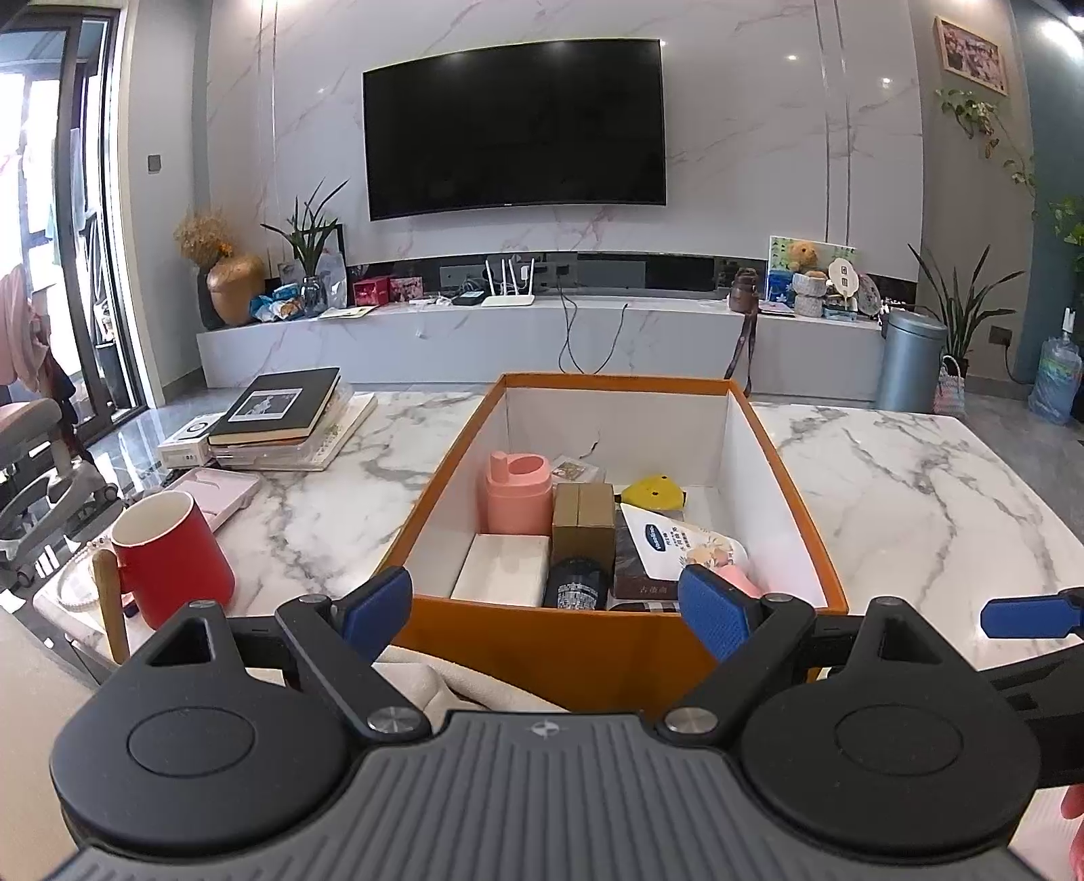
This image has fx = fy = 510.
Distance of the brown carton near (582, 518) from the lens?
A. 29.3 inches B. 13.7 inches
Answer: B
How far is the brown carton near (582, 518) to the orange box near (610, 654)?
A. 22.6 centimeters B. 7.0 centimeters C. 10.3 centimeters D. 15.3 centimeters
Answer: D
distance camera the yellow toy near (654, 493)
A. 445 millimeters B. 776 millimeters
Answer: A
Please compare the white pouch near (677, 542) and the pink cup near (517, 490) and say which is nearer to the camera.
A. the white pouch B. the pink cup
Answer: A
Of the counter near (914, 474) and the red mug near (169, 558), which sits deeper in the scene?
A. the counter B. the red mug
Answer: A
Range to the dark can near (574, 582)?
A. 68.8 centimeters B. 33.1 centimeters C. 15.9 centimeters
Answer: B
